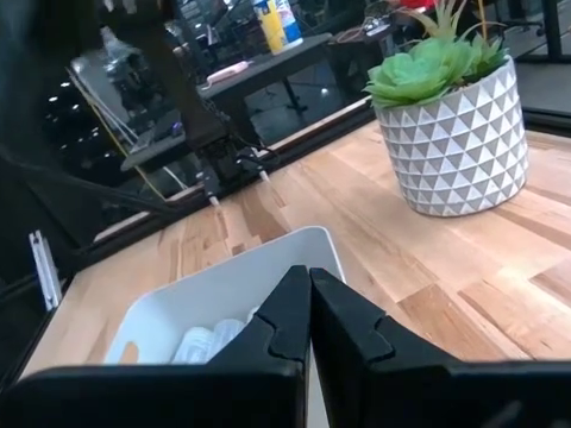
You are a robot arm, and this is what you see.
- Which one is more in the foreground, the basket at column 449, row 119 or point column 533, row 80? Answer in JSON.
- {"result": "basket at column 449, row 119"}
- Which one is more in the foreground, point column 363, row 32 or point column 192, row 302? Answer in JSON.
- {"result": "point column 192, row 302"}
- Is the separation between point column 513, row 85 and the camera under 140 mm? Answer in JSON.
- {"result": false}
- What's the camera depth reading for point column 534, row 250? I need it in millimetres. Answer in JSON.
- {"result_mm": 323}
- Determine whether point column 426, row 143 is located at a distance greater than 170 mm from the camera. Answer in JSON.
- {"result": true}
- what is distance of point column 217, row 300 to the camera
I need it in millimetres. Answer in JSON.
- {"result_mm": 367}
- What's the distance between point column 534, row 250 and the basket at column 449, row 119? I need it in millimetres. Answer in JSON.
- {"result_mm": 132}
